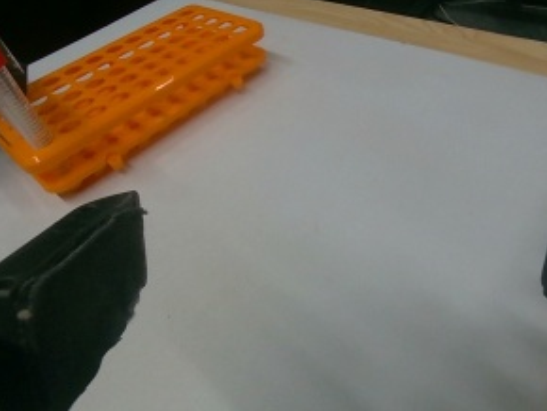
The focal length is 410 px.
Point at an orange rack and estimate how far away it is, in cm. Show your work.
Pixel: (112, 100)
Opposite edges: (11, 158), (261, 33)
Size in pixels = √((261 - 11)² + (158 - 33)²) = 280 px
Real size ≈ 23.4 cm
Depth = focal length × real size / size in pixels = 410 × 23.4 / 280 = 34.3 cm
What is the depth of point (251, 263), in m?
0.261
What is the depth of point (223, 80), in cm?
38.8
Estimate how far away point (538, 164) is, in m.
0.286
